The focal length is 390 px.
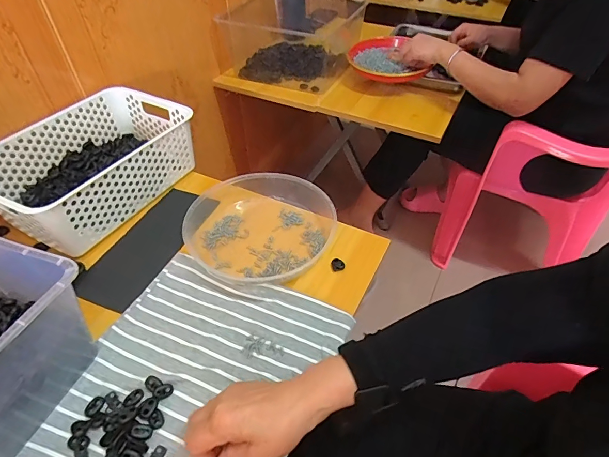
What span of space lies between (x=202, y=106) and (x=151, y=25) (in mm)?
229

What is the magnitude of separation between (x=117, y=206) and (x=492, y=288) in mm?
549

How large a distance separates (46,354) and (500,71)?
0.909m

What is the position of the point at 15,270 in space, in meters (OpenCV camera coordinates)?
(-0.324, 0.047, 0.459)

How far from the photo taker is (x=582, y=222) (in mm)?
1003

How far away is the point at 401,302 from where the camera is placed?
1.179 m

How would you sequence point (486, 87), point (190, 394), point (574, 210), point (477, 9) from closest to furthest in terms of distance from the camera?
point (190, 394) → point (486, 87) → point (574, 210) → point (477, 9)

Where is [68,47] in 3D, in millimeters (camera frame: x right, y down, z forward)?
(-404, -311, 700)

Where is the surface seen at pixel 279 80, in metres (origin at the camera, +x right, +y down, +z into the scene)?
(-0.063, -0.384, 1.027)

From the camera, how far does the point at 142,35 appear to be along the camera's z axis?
2.734 ft

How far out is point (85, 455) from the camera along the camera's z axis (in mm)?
416

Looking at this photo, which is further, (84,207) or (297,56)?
(297,56)

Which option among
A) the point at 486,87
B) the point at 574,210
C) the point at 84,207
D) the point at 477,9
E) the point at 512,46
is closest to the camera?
the point at 84,207

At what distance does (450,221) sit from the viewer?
3.856 feet

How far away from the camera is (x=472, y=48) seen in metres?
1.081

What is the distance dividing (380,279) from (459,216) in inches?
11.82

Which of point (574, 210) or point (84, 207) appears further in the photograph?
point (574, 210)

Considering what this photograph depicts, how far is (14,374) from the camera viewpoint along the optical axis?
1.480 ft

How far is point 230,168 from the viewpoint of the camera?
1.238 meters

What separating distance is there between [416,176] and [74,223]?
1.111 meters

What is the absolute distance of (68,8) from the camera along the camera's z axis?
67.9 cm

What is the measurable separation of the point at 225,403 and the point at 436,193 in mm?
1198

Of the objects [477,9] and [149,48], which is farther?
[477,9]
